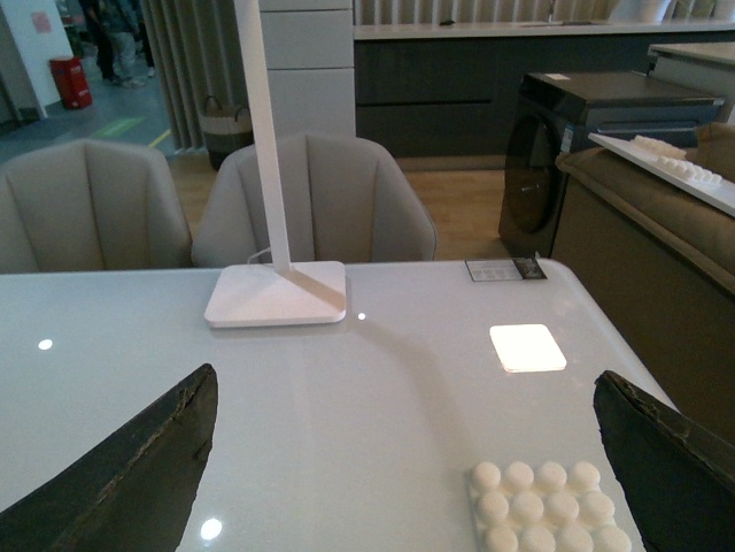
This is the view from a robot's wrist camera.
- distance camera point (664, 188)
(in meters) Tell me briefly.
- 1.307 metres from the camera.
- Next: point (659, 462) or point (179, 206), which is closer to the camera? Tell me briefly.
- Looks like point (659, 462).
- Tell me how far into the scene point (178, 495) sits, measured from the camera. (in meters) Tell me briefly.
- Roughly 0.083 metres from the viewpoint.
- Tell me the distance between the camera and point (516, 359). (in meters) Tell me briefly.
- Looks like 0.659 metres.
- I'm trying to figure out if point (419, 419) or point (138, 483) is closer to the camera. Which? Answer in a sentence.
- The nearer one is point (138, 483).
